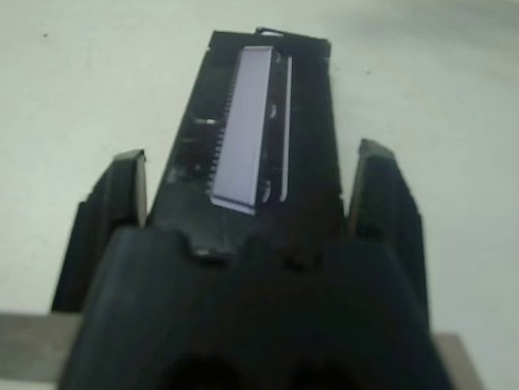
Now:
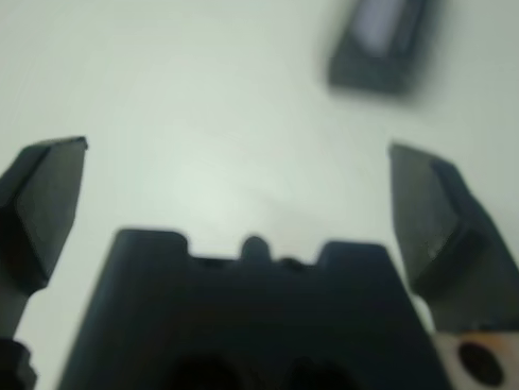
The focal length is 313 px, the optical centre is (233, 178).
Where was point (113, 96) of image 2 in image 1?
out of view
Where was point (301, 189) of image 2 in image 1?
hidden
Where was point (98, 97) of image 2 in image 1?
out of view
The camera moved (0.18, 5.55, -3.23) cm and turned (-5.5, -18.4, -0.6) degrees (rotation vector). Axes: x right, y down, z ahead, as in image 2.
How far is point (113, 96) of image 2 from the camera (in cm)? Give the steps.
Match in image 1: out of view, so can't triangulate
Depth by eye ≈ 21.3 cm
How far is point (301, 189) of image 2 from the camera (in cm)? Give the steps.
Match in image 1: hidden, so can't triangulate
Depth by eye ≈ 16.4 cm
